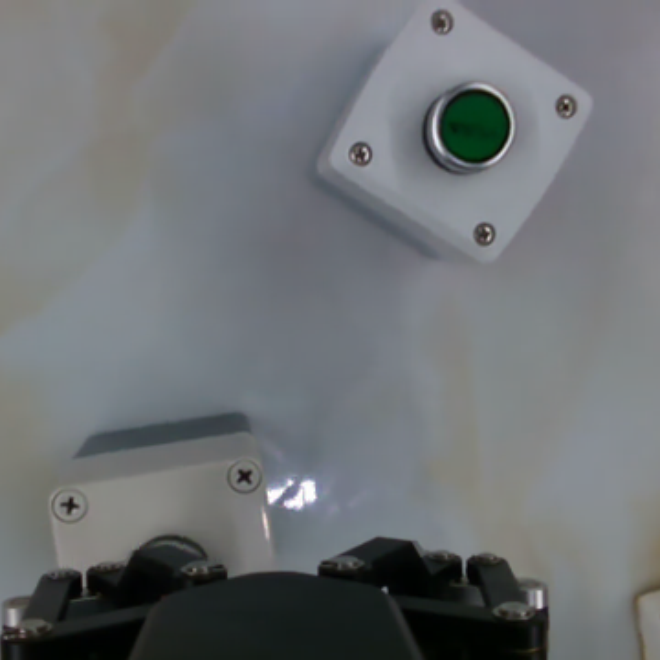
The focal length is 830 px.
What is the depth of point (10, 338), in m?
0.360
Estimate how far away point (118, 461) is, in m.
0.309
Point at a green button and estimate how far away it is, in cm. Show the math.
Pixel: (477, 120)
Edge pixels: (462, 160), (489, 92)
Span in pixels = √((489 − 462)² + (160 − 92)²) = 73 px
Actual span ≈ 2.4 cm
Distance from the camera = focal length × actual span / span in pixels = 830 × 2.4 / 73 = 27.3 cm
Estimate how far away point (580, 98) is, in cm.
29.4
